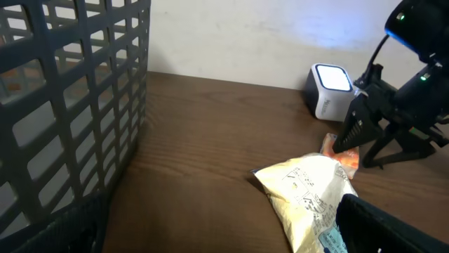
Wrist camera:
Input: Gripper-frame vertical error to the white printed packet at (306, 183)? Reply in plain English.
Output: The up/down move of the end effector in its own frame that lines it up with the white printed packet at (306, 183) is 4.1 inches down.
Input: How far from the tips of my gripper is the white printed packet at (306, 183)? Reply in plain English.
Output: The straight-line distance between the gripper tips and the white printed packet at (306, 183) is 7.7 inches.
